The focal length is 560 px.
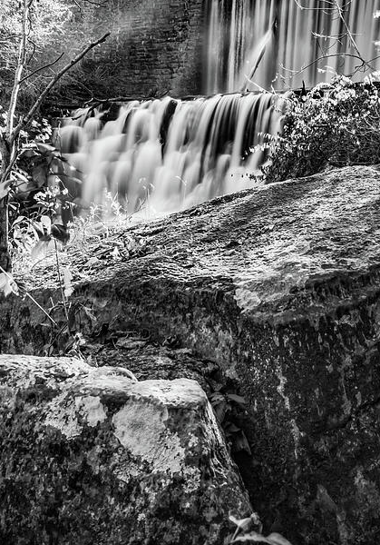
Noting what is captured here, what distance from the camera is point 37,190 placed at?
22.6 feet

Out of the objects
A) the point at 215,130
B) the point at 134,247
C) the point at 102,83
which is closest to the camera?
the point at 134,247

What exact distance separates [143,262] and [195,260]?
0.22 m

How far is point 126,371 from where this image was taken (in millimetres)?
1658

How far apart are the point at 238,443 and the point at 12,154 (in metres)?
1.70

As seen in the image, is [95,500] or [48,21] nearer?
[95,500]

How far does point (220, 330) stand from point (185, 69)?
1279 cm

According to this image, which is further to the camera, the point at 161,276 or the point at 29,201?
the point at 29,201

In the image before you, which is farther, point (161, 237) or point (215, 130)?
point (215, 130)

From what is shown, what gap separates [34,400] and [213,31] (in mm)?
13277

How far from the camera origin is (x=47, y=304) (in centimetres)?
228

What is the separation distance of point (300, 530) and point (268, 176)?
4.60 metres

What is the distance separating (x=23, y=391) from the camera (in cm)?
146

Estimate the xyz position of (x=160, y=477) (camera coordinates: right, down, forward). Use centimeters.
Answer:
(-7, 46, 130)

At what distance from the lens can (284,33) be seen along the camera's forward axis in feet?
38.2

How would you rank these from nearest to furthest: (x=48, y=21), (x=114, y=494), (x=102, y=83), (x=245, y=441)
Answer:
(x=114, y=494)
(x=245, y=441)
(x=48, y=21)
(x=102, y=83)

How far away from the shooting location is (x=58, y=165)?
7.75m

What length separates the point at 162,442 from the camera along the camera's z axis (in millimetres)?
1333

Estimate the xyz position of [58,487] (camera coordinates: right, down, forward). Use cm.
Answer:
(-30, 49, 132)

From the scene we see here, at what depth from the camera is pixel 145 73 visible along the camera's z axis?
13758 mm

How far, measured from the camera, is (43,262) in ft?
9.03

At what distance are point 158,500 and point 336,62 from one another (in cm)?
1146

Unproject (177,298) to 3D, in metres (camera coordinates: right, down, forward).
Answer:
(-0.04, 0.09, 1.96)
